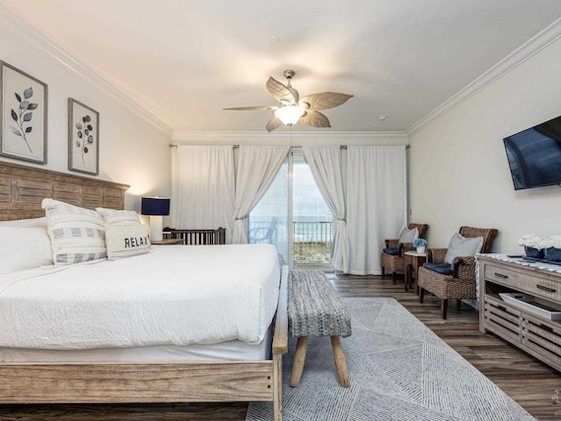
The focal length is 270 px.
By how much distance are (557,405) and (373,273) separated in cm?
343

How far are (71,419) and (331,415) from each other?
149 cm

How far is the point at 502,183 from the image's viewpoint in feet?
9.19

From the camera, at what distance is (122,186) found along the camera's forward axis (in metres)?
3.52

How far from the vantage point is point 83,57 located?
279 centimetres

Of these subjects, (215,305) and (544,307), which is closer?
(215,305)

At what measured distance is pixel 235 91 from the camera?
11.3 ft

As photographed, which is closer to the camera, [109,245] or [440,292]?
[109,245]

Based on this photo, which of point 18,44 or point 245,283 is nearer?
point 245,283

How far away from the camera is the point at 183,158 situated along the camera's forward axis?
202 inches

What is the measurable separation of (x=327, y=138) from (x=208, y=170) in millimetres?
2370

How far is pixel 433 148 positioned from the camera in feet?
13.9

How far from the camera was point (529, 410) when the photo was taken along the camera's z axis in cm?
150

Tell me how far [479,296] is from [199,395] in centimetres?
264

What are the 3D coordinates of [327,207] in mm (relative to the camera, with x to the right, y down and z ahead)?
(950, -58, 5252)

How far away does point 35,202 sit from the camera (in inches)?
94.3

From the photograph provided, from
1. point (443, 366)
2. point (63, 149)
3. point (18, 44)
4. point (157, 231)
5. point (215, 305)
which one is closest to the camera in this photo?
point (215, 305)

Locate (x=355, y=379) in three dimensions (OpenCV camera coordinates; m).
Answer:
(0.53, 1.18, 1.85)

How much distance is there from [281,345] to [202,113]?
379 centimetres

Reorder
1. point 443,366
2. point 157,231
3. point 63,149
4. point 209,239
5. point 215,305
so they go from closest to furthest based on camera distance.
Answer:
1. point 215,305
2. point 443,366
3. point 63,149
4. point 157,231
5. point 209,239

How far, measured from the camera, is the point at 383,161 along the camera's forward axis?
5.05 metres

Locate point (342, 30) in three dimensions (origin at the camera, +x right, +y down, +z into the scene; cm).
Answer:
(54, -154, 226)

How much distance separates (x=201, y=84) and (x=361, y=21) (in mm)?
1961
